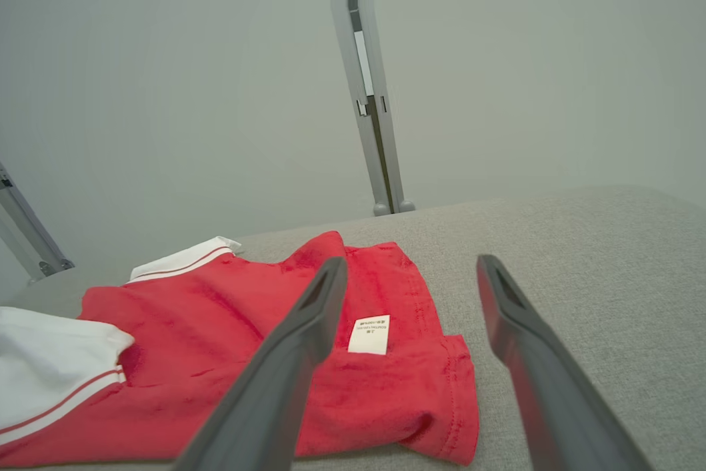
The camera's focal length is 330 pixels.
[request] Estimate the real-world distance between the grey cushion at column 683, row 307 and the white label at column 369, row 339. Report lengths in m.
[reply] 0.249 m
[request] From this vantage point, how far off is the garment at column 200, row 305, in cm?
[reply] 33.3 cm
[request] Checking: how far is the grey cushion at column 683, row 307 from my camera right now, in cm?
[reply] 25.7 cm
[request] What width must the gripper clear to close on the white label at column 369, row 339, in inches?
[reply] 1.0 in
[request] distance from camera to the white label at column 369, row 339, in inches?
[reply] 9.1 in
